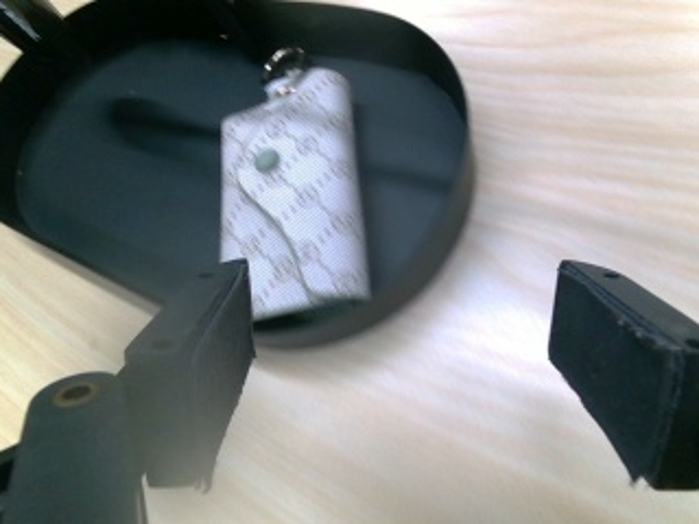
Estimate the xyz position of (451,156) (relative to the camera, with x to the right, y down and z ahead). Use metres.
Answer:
(0.043, -0.044, 0.198)

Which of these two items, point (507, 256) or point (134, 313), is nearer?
point (507, 256)

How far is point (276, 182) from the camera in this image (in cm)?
19.3

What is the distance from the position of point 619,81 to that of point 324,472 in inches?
7.50

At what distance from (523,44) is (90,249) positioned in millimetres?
237

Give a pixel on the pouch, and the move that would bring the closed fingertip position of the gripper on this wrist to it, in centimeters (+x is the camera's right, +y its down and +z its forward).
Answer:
(295, 197), offset (-3.2, -3.2, 7.5)

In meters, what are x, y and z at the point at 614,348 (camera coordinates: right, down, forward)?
(0.045, 0.015, 0.079)

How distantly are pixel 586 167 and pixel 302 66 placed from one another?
0.147 m

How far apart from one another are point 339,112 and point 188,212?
92 millimetres

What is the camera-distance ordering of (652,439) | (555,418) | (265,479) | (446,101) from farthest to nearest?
(446,101) > (265,479) > (555,418) > (652,439)

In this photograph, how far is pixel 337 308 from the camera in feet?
0.578

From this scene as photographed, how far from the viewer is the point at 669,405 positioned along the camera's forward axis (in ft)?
0.221

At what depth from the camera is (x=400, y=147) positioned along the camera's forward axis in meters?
0.207

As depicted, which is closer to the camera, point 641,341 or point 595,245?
point 641,341

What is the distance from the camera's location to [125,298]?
0.763 feet

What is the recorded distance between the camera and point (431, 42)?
7.36 inches

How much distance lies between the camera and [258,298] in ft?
0.592

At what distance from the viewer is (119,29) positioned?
0.302m
